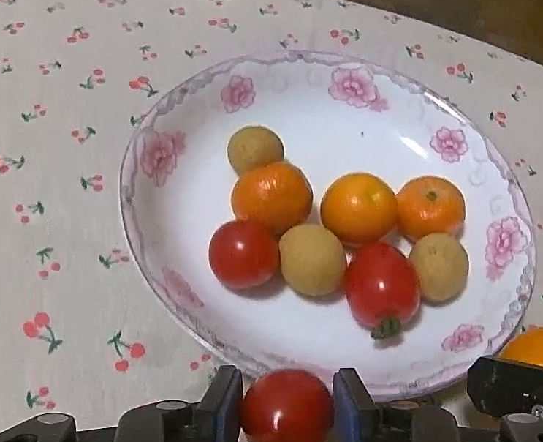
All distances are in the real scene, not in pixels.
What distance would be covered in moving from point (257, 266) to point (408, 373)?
7.1cm

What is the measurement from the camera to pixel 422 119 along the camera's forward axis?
0.921 feet

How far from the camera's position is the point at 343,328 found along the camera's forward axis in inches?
8.77

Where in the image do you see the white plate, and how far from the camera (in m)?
[447, 113], 0.275 m

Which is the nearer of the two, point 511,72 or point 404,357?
point 404,357

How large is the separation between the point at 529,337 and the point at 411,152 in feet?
0.453

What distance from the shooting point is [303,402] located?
13.8cm

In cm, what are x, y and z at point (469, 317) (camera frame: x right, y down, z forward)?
(8.5, 4.1, 22.0)

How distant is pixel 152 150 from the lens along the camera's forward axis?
0.774 feet

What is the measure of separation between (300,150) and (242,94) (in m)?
0.042

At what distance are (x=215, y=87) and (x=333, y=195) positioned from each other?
3.34 inches

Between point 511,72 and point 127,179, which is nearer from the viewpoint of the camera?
point 127,179

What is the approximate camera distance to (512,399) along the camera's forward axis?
0.490 feet

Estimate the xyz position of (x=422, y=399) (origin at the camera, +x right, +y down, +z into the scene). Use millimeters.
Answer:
(64, 75, 216)

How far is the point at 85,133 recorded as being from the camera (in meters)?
0.273

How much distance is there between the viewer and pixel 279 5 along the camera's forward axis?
35.8 cm

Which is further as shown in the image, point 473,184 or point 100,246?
point 473,184

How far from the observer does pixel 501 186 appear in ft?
0.829
